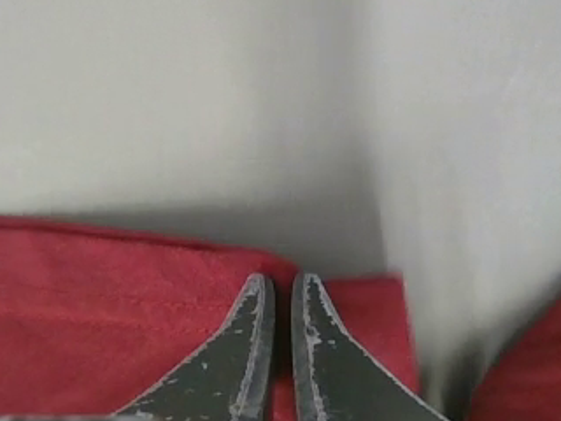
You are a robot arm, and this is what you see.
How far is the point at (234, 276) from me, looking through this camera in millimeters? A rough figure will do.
Roughly 173 mm.
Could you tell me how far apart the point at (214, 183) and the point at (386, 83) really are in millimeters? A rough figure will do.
Roughly 48 mm.
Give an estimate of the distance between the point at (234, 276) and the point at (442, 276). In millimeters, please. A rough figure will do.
Roughly 52 mm.
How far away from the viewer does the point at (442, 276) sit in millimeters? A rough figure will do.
Roughly 172 mm.
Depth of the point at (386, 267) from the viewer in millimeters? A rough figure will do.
Roughly 173 mm.
